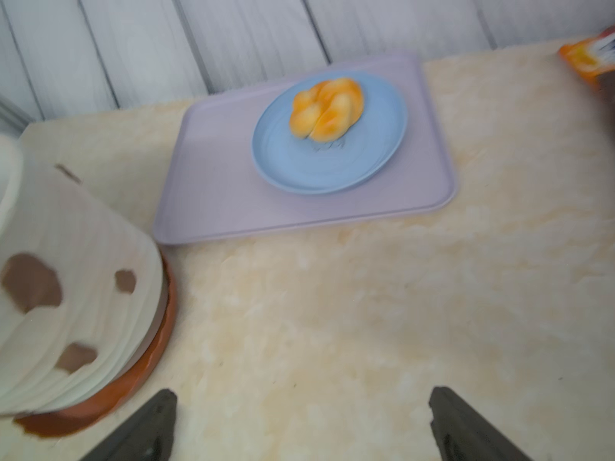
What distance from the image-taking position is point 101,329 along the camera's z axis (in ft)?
0.680

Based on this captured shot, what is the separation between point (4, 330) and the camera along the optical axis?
0.153 m

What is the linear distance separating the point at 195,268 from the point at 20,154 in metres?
0.174

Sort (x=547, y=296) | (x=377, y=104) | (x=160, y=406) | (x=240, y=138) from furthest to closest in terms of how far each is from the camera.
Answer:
(x=240, y=138), (x=377, y=104), (x=547, y=296), (x=160, y=406)

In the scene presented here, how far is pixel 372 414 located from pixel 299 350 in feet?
0.257

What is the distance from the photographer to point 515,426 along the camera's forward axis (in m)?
0.184

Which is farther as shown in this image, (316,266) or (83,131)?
(83,131)

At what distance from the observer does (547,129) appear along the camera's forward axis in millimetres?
281

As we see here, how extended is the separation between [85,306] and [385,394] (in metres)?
0.247

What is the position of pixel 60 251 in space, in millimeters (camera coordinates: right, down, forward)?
(-174, 14, 177)

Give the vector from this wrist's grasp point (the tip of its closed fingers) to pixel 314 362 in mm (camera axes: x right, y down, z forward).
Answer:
(8, 59, 142)

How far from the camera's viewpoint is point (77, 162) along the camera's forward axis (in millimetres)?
471

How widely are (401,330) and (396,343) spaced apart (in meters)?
0.012

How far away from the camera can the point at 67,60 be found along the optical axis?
0.468 metres

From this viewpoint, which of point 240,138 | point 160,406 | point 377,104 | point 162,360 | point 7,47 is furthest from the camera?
point 7,47

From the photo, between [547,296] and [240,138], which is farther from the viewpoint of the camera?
[240,138]

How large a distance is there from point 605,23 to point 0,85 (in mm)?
1004

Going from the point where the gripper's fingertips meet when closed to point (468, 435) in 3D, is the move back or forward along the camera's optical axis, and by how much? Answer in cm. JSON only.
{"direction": "back", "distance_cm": 2.1}

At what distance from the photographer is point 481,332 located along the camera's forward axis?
0.215 metres

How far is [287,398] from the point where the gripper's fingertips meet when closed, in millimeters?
161

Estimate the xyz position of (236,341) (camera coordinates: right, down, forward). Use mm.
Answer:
(-73, 107, 259)

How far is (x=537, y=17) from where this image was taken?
336mm

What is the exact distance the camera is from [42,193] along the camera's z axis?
0.568 ft

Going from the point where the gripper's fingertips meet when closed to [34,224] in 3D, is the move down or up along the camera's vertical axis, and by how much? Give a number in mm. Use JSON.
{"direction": "up", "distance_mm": 58}

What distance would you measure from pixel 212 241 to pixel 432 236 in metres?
0.251

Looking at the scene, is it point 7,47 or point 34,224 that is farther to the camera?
point 7,47

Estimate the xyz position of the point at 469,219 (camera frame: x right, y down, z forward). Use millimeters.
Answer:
(159, -10, 258)
